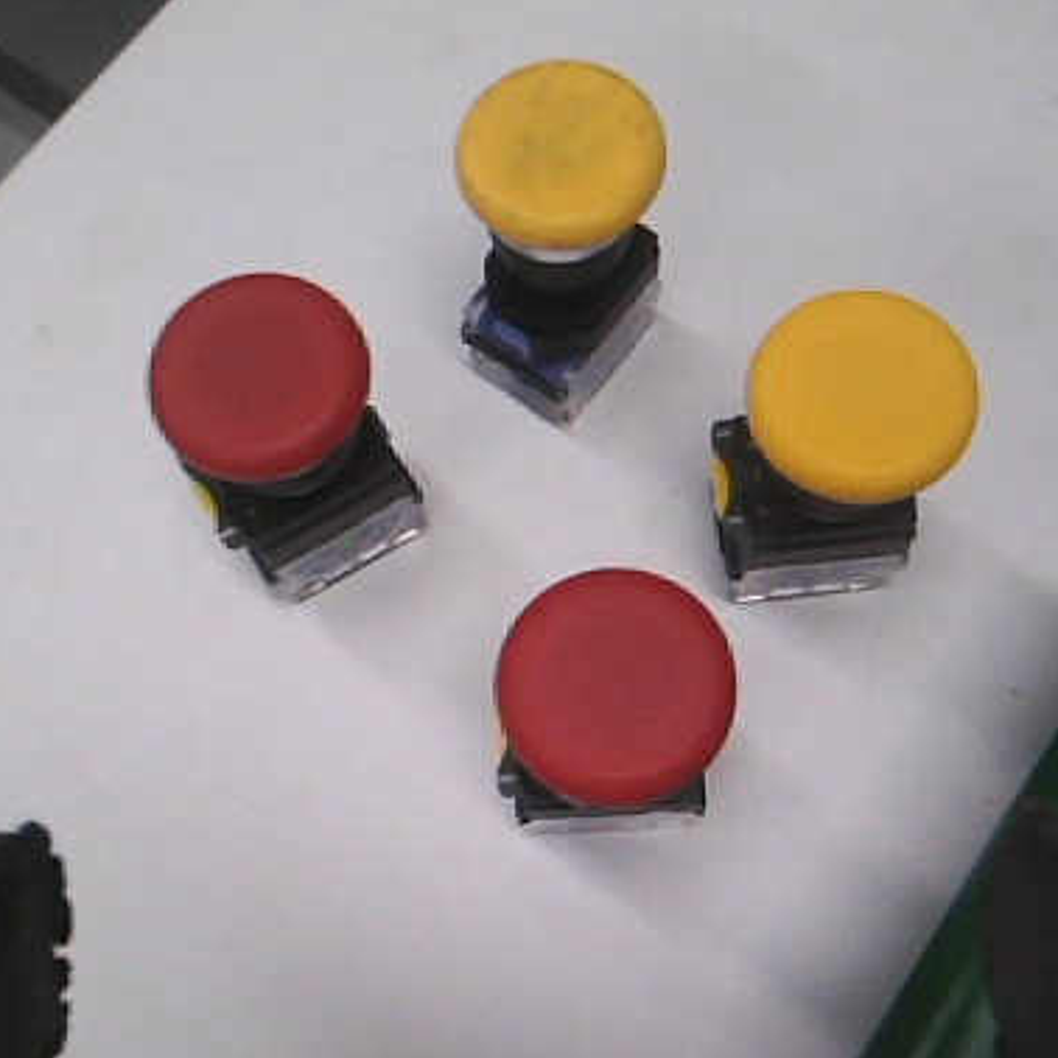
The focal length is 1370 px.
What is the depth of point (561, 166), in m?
0.243
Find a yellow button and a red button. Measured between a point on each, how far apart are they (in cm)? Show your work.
Yellow button: at (563, 141), depth ≈ 24.5 cm
Red button: at (614, 687), depth ≈ 21.5 cm
Difference in the image plane ≈ 9.5 cm
Depth difference = 24.5 − 21.5 = 3.0 cm
Total distance = √(difference in the image plane² + depth difference²) = √(9.5² + 3.0²) = 10.0 cm
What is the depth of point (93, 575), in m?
0.303
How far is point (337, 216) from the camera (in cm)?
32.8
